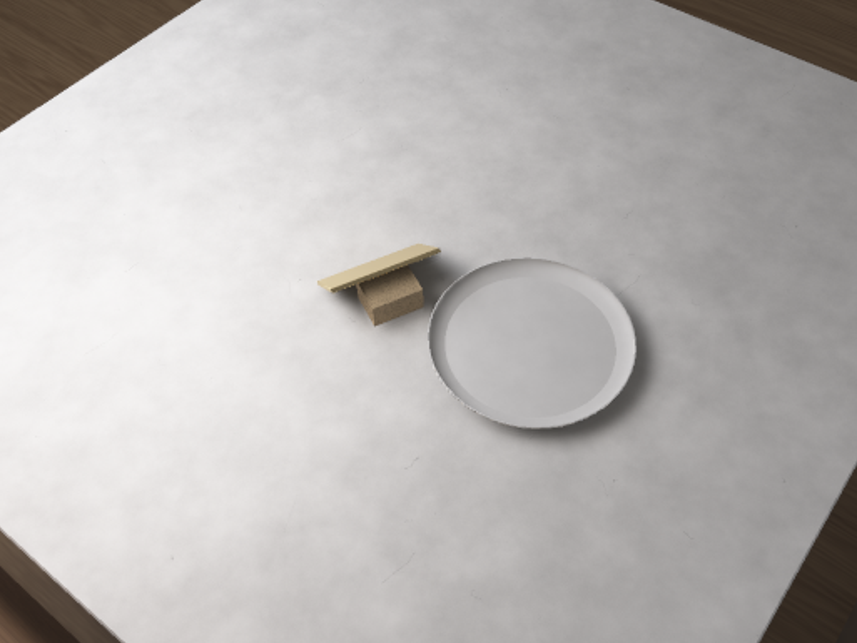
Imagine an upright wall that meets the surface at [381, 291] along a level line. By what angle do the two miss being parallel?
90°
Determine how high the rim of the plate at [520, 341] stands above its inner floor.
1.2 centimetres
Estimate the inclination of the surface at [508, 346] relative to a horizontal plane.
0°
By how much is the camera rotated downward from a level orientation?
54°
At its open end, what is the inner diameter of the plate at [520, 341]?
20.9 centimetres
